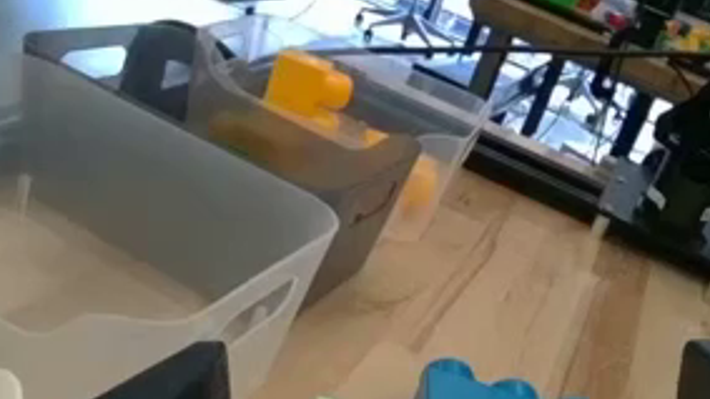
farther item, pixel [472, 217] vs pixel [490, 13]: pixel [490, 13]
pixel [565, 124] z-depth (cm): 318.1
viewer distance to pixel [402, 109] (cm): 67.4
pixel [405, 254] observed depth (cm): 53.6
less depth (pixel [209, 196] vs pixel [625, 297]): pixel [209, 196]
